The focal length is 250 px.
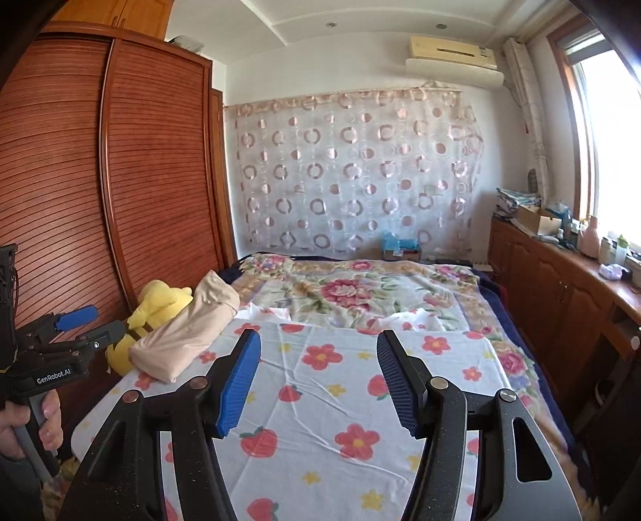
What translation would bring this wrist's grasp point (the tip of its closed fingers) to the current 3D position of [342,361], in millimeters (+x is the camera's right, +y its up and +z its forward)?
(37, -110, 274)

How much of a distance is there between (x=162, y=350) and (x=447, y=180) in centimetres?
207.4

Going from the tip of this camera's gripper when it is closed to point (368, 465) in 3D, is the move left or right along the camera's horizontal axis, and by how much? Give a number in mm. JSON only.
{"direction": "right", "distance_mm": 55}

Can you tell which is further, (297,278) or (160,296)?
(297,278)

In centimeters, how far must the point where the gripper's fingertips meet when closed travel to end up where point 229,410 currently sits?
6.6

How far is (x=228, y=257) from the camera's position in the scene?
4.918 ft

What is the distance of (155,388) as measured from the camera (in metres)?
0.338

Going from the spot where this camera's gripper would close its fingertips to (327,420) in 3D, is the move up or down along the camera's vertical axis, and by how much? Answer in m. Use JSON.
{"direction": "down", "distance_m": 0.160}

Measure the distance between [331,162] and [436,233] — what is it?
1.047 m

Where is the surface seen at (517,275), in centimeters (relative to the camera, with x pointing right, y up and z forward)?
(137.1, -0.5, 133.5)

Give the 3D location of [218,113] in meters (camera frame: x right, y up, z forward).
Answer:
(-0.926, 1.462, 1.785)

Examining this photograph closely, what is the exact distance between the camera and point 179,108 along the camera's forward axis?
2.914 ft

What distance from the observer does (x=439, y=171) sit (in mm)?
1710

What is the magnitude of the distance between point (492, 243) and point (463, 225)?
1.057ft

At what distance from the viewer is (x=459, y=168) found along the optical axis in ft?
5.399

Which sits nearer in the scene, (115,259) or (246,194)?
(115,259)

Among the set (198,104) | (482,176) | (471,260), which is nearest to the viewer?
(198,104)

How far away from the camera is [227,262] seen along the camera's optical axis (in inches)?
58.63

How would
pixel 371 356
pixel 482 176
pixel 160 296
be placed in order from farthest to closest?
pixel 482 176, pixel 160 296, pixel 371 356

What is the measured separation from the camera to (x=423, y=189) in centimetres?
181.0

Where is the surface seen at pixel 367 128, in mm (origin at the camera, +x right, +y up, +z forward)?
(376, 1173, 1732)

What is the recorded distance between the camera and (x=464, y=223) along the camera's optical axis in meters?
1.802

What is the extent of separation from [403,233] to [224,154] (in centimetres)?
178.9

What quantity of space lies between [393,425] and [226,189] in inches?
93.35

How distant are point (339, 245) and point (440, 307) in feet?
4.292

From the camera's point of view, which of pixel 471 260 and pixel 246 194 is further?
pixel 246 194

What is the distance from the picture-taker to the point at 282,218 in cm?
221.2
